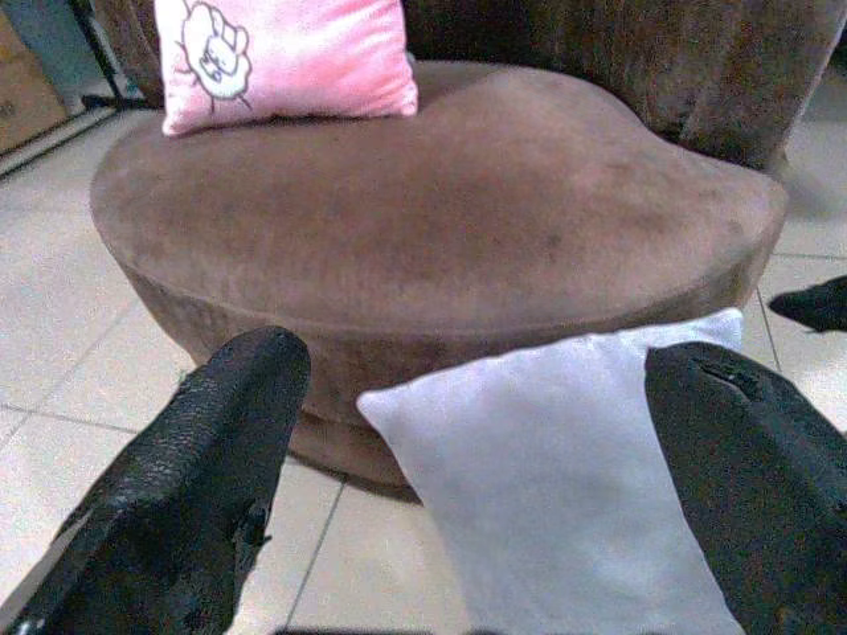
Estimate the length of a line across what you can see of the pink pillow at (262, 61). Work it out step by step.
Actual size: about 24.7 cm
Endpoints: (163, 68), (403, 52)
Apparent size = sqrt((403 - 163)^2 + (68 - 52)^2) = 241 px
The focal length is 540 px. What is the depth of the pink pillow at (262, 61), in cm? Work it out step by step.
Distance from the camera = focal length * actual size / apparent size = 540 * 24.7 / 241 = 55.3 cm
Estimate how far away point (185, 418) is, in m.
0.064
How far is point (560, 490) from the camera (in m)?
0.359
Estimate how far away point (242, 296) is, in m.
0.453
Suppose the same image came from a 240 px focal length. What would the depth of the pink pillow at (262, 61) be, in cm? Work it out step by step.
Distance from the camera = focal length * actual size / apparent size = 240 * 24.7 / 241 = 24.6 cm
